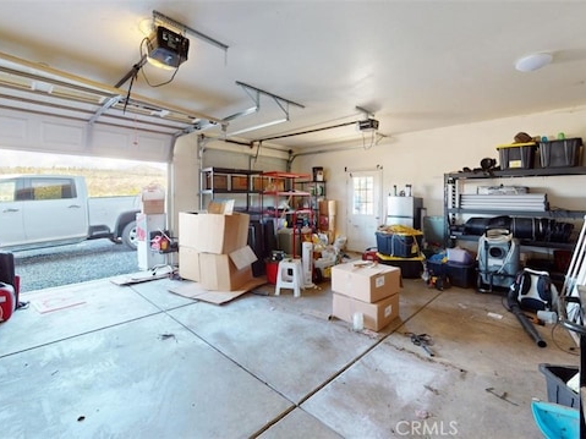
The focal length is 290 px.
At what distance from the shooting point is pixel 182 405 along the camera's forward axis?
1.71m

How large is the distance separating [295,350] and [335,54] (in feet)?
8.18

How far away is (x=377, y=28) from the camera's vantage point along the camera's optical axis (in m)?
2.08

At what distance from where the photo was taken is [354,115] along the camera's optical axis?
14.0 feet

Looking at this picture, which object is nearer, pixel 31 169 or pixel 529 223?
pixel 529 223

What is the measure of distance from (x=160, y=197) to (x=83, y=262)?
1991 mm

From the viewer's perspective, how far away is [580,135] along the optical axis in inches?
149

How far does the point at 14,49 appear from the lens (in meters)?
2.34

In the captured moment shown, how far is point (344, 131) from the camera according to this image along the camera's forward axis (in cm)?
522

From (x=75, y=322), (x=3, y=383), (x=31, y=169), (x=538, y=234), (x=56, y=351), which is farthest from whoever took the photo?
(x=31, y=169)

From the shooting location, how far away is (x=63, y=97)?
10.4 ft

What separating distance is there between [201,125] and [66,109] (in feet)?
5.17

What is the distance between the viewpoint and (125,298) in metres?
3.52

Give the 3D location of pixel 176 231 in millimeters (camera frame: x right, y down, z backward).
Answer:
(-2044, 215, -5089)

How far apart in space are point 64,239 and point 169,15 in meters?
5.09

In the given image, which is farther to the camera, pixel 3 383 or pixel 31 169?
pixel 31 169

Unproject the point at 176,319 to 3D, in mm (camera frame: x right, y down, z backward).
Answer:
(-1170, 1011, -2914)

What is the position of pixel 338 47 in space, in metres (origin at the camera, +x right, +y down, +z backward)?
(0.37, -1.40, -2.34)

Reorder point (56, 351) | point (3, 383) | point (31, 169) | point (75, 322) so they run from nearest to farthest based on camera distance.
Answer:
point (3, 383) → point (56, 351) → point (75, 322) → point (31, 169)

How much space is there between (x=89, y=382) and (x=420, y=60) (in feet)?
11.8

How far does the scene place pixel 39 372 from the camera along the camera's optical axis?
2061 millimetres

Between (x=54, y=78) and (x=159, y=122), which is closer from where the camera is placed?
(x=54, y=78)

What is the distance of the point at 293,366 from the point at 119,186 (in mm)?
5784
